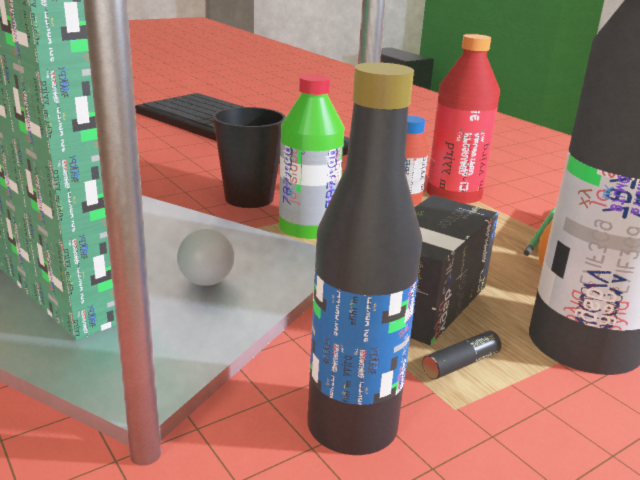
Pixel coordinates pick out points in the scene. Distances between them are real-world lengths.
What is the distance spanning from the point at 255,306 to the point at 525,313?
9.12 inches

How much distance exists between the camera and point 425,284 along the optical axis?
503 mm

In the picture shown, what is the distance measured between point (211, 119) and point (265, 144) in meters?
0.314

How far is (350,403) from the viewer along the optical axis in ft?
1.294

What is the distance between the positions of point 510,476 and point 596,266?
0.527 feet

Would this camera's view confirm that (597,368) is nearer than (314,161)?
Yes

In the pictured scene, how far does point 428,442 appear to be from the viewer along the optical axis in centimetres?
42.5

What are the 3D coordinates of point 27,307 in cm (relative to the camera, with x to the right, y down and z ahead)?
(-22.9, 5.3, 52.1)

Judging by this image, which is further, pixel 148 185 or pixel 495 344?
pixel 148 185

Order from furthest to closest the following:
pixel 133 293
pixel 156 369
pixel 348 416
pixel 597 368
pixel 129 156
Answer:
pixel 597 368 > pixel 156 369 > pixel 348 416 > pixel 133 293 > pixel 129 156

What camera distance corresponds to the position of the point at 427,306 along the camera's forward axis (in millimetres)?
509

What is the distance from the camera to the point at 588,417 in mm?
454

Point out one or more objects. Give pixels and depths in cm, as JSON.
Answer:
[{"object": "cup", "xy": [248, 154], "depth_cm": 71.1}, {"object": "battery", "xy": [461, 354], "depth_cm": 48.6}]

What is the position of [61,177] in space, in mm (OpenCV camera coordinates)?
(-168, -41, 431)

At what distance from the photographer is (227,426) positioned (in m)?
0.429

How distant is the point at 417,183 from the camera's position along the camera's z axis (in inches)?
30.15

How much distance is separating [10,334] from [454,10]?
10.683ft

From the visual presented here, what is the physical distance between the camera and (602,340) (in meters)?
0.486
